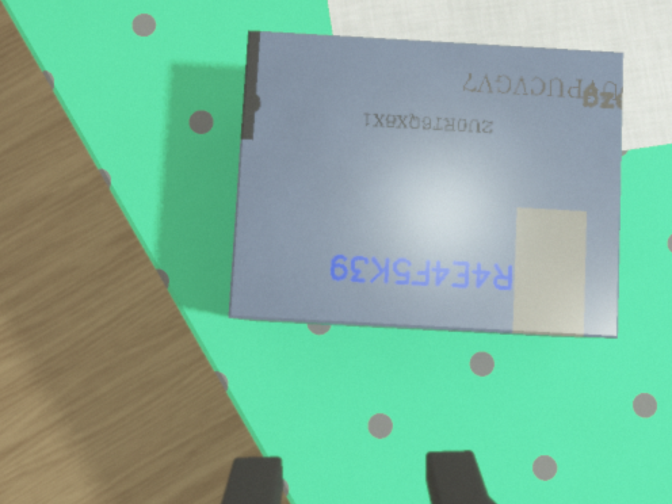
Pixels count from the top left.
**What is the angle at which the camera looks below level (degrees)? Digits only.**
84

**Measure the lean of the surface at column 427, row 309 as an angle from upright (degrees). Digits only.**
90

